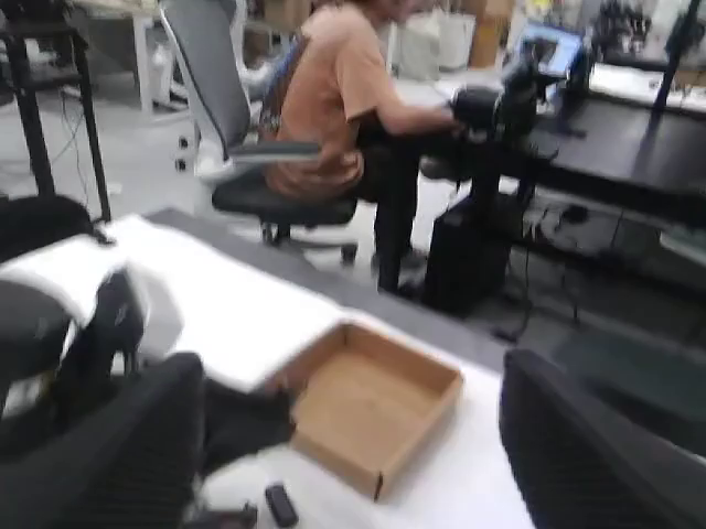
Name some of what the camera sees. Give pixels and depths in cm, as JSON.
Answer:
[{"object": "box", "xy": [370, 402], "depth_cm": 55.4}]

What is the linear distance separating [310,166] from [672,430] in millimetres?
1235

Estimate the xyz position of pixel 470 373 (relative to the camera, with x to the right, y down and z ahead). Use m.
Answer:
(0.129, 0.149, 0.609)

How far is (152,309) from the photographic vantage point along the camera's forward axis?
0.266 m

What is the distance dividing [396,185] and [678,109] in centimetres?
102.7

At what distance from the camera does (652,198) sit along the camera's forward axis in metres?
1.183

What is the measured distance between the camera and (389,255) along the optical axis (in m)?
1.676

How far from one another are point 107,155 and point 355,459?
9.575 feet

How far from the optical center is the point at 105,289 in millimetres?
286

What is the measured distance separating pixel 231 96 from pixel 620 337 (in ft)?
4.126

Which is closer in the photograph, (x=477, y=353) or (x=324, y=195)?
(x=477, y=353)

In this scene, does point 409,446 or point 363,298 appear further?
point 363,298

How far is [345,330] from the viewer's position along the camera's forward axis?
61.6 cm

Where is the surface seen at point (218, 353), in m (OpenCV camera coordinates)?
(-0.153, 0.126, 0.607)

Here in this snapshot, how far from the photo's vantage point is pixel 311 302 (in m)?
0.704

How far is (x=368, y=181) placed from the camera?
1.757 m

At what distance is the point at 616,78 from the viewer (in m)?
2.228

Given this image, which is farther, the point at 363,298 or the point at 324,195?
the point at 324,195
